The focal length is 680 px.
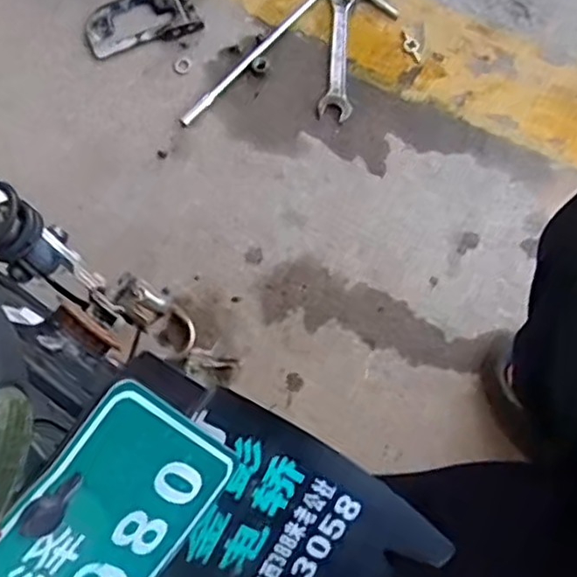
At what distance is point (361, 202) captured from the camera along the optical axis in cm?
79.0

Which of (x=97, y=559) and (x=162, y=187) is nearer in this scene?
(x=97, y=559)

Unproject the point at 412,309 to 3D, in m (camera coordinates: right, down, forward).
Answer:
(0.136, 0.022, 0.763)

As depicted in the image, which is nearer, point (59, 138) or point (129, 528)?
point (129, 528)

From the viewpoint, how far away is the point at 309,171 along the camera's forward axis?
0.804 meters

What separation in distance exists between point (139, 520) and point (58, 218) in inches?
22.52

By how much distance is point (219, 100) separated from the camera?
82.0 cm

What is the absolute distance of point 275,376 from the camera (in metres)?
0.751

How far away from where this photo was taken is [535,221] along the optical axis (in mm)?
783

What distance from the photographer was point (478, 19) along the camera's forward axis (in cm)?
84.2

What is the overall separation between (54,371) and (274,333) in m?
0.334

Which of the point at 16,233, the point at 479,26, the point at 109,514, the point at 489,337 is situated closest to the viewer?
the point at 109,514

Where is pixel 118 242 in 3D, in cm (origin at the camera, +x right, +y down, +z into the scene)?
(-19.9, -5.4, 78.1)

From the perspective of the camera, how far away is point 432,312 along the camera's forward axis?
76.1 centimetres

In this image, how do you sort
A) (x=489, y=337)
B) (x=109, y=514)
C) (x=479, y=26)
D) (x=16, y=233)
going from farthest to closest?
1. (x=479, y=26)
2. (x=489, y=337)
3. (x=16, y=233)
4. (x=109, y=514)

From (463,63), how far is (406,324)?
339 mm

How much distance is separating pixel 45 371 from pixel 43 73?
0.519m

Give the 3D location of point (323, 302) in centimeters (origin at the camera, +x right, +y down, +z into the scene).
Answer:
(3.9, 1.5, 76.8)

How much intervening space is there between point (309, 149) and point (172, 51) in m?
0.216

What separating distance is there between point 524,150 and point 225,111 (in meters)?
0.363

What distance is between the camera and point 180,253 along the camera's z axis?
2.581 ft

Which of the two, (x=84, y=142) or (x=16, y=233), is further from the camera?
(x=84, y=142)

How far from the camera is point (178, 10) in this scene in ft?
2.716
